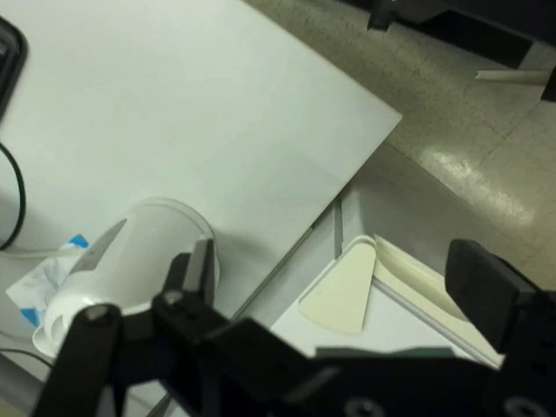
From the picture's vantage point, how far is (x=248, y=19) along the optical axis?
519mm

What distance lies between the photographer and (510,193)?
4.346ft

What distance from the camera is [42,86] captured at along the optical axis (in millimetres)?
588

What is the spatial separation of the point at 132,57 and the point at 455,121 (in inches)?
39.84

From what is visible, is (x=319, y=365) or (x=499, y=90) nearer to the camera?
(x=319, y=365)

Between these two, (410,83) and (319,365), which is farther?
(410,83)

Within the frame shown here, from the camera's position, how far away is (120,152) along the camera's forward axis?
0.60 m

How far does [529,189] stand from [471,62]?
419 millimetres

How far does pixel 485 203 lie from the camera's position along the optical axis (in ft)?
4.40

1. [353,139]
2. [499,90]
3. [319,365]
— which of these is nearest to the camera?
[319,365]

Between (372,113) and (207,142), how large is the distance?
22.0cm

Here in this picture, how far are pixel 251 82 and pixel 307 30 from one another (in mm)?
815

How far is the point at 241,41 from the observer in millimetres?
529

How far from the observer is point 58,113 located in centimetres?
59.9

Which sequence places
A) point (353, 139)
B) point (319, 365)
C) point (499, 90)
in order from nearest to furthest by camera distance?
point (319, 365) → point (353, 139) → point (499, 90)

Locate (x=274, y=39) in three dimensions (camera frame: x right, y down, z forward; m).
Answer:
(-0.005, -0.208, 0.523)

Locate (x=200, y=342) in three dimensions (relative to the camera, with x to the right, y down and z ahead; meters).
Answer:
(-0.018, 0.030, 0.095)

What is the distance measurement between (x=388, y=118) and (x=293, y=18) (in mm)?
858

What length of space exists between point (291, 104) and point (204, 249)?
427 millimetres

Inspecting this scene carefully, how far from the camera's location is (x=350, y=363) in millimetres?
94

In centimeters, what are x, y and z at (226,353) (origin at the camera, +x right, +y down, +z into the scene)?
(-1.1, 3.0, 8.7)

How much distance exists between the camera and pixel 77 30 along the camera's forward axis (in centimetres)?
55.5

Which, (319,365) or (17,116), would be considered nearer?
(319,365)
